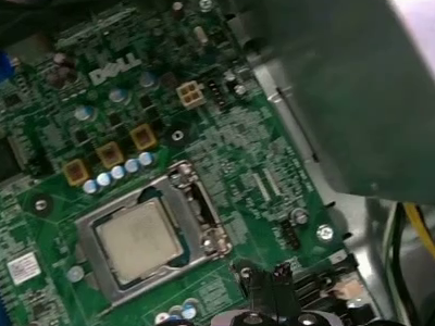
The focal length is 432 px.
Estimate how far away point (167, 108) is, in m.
0.222
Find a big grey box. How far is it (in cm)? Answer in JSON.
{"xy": [420, 54], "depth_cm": 8.1}
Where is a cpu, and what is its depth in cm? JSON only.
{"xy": [139, 238], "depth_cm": 20.6}
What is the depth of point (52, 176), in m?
0.215
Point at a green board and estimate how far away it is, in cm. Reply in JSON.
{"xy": [38, 174], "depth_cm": 20.8}
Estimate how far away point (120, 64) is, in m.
0.225
